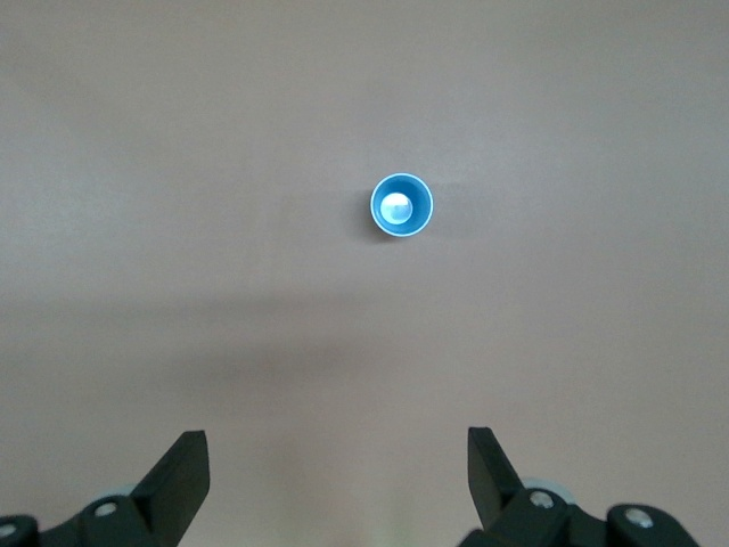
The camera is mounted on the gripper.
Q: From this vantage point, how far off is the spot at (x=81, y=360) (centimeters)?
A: 69.5 cm.
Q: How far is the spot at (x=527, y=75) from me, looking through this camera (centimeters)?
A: 63.4 cm.
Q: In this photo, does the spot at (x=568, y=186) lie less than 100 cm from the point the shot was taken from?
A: Yep.
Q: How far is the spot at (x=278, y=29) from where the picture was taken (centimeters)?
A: 63.3 cm.
